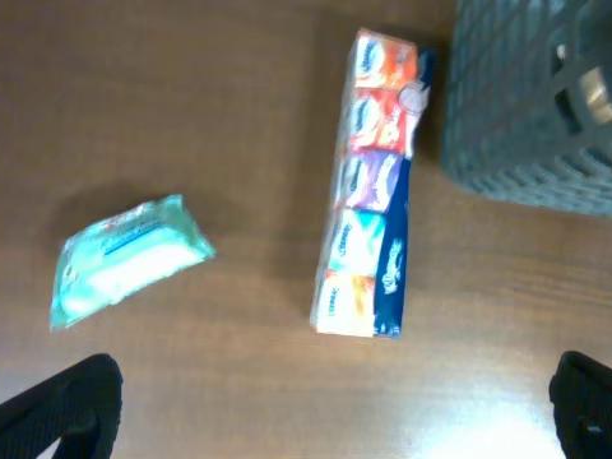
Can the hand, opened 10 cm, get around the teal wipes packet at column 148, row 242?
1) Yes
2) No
1
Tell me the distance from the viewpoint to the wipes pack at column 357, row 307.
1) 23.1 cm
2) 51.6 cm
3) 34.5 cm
3
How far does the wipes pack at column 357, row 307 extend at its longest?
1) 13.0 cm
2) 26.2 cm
2
